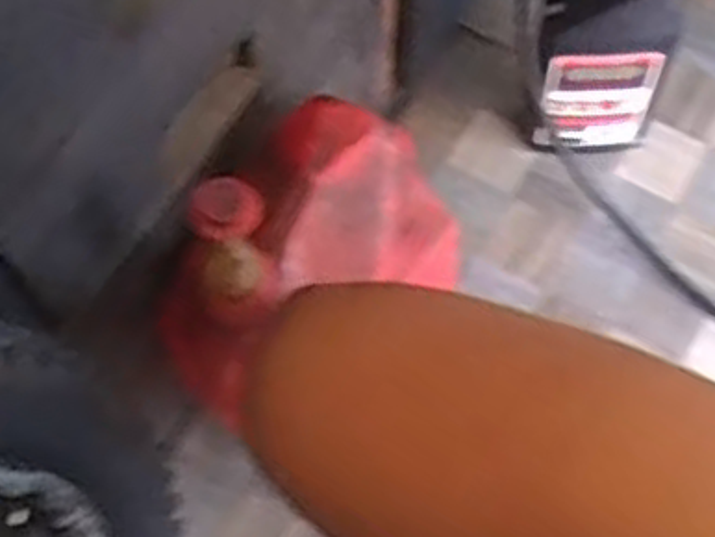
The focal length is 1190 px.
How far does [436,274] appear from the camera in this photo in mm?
882

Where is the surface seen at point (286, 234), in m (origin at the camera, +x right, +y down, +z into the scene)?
(-0.042, -0.020, 0.711)

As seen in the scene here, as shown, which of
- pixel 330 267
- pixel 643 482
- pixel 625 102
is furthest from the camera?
pixel 625 102

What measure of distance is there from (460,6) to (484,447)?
71.1 cm

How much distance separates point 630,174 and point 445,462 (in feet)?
2.14

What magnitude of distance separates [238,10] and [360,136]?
0.342ft

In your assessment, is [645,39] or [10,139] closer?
[10,139]

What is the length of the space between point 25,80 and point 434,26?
0.63 metres

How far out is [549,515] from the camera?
0.46 meters

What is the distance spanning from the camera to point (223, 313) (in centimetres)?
68.5

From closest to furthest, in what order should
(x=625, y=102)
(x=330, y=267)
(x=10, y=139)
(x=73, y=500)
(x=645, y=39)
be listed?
(x=10, y=139)
(x=73, y=500)
(x=330, y=267)
(x=645, y=39)
(x=625, y=102)

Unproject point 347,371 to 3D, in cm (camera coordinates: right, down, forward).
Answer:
(-0.4, 4.2, 49.0)

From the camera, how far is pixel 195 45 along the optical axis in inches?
26.15

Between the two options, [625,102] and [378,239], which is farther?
[625,102]

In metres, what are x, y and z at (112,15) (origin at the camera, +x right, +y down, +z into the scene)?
(-0.116, -0.120, 0.568)

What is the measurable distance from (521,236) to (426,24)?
0.21 m

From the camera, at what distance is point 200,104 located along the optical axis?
0.72 meters

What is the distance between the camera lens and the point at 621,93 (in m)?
0.99

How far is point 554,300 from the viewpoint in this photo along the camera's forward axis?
1.03 m

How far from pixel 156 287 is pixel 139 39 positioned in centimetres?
20.0

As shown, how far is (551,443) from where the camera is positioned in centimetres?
46.3

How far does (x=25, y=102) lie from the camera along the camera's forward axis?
53.5 centimetres

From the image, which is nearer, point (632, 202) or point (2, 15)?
point (2, 15)
